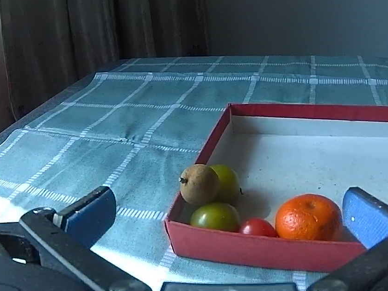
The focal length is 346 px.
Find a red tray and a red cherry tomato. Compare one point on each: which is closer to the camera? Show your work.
Red tray: pixel (331, 113), depth: about 35.7 cm
Red cherry tomato: pixel (258, 227), depth: about 20.8 cm
Compare the depths: 20.8 < 35.7
Answer: red cherry tomato
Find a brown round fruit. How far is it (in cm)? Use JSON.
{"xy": [198, 185], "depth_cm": 22.3}
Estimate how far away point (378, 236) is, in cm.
10.4
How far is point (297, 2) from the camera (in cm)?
122.0
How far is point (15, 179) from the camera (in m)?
0.315
